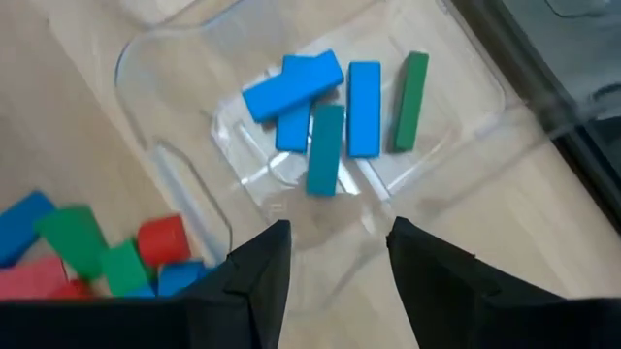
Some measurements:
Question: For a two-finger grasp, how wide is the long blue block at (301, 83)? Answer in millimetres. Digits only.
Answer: 26

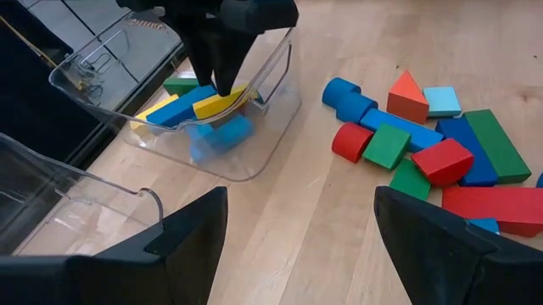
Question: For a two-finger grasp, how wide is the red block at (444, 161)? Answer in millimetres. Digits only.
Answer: 40

